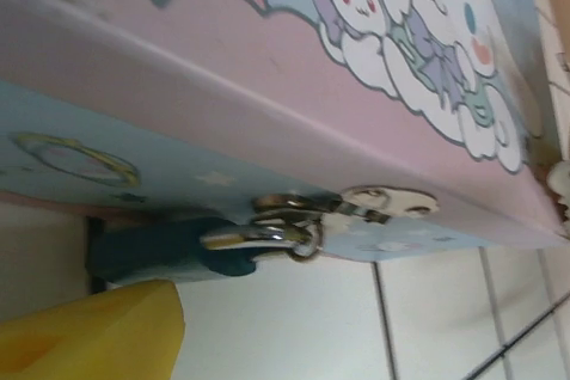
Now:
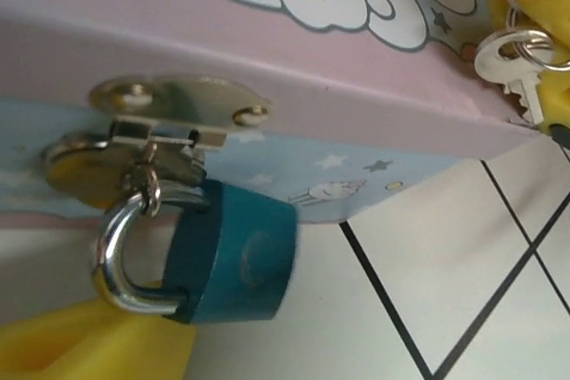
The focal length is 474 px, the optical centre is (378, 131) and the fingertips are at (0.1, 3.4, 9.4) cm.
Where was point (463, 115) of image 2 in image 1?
[535, 225]
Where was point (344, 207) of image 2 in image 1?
[386, 254]
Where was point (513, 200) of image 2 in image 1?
[498, 295]
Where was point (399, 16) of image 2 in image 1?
[510, 142]
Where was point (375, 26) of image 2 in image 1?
[499, 153]
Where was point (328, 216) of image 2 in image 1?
[367, 258]
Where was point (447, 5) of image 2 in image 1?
[530, 130]
